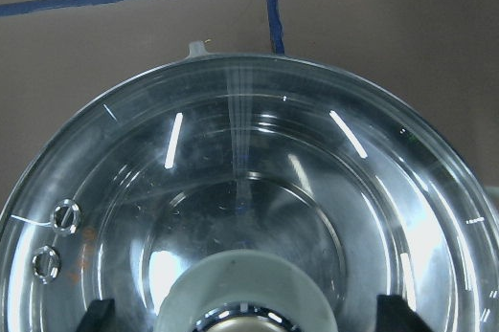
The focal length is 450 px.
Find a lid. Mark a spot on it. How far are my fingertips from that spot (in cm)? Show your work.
Where the fingertips would meet: pixel (242, 307), depth ≈ 16.0 cm
Lid: pixel (283, 157), depth ≈ 27.3 cm
Ahead = object depth - fingertip depth = 27.3 - 16.0 = 11.3 cm
Right of the fingertips ≈ 3.3 cm
Down from the fingertips ≈ -5.2 cm
Distance = √(ahead² + right² + down²) = √(11.3² + 3.3² + (-5.2)²) = 12.9 cm
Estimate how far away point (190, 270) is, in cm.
17.5
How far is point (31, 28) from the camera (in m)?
0.357
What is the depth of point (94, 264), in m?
0.264
